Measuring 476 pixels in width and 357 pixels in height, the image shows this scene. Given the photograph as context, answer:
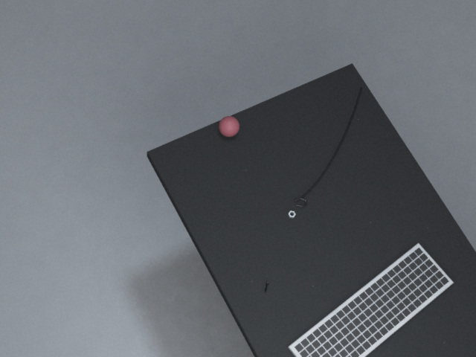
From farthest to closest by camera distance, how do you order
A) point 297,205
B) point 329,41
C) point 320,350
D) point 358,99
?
point 329,41 → point 358,99 → point 297,205 → point 320,350

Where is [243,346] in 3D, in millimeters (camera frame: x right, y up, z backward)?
(19, -558, -2856)

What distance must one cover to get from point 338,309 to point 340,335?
0.211ft

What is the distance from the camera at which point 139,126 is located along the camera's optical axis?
3.141 meters

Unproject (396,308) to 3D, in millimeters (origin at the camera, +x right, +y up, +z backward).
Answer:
(385, -316, -2090)

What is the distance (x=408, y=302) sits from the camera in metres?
2.100

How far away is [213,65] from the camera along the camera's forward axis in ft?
10.755

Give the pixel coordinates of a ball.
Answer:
(228, 126)

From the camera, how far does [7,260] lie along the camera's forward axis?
9.480 feet

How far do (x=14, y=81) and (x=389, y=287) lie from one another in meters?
1.710

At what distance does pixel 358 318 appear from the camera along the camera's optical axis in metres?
2.073

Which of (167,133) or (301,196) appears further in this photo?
(167,133)

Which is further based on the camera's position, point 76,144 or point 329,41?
point 329,41

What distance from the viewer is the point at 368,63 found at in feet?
11.001

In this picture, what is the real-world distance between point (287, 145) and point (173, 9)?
1302 mm

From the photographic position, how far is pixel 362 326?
6.768ft

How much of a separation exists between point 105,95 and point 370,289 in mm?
1469

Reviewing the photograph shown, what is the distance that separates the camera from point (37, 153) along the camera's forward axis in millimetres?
3057
